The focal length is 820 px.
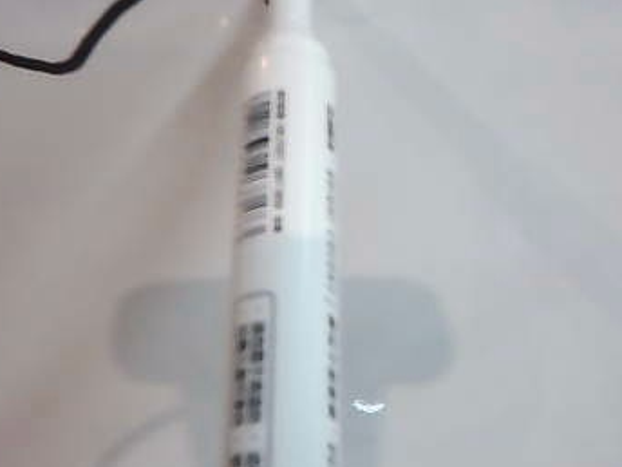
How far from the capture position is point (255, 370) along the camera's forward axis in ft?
0.328

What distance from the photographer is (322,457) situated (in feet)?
0.316

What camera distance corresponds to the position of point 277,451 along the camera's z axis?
9.4 cm

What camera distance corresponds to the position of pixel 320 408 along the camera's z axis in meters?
0.100

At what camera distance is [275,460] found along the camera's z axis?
0.093 metres
